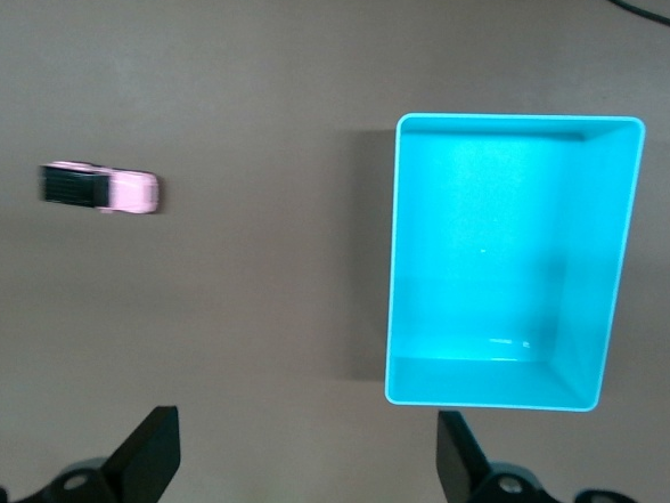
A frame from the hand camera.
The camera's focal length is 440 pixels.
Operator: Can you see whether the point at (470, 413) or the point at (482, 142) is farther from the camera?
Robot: the point at (470, 413)
